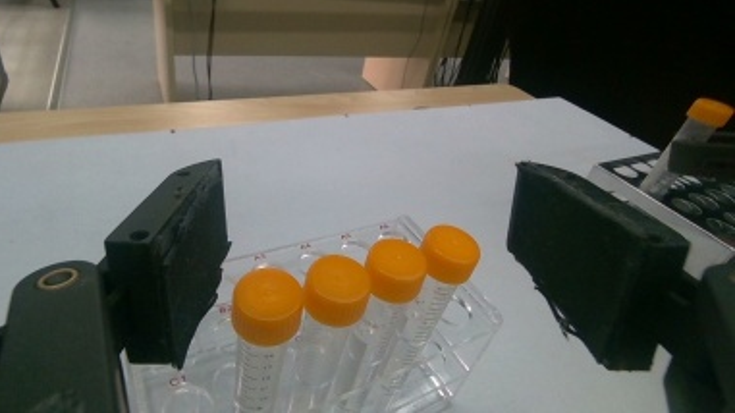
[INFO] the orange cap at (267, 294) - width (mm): 20
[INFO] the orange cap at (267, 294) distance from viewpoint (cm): 12
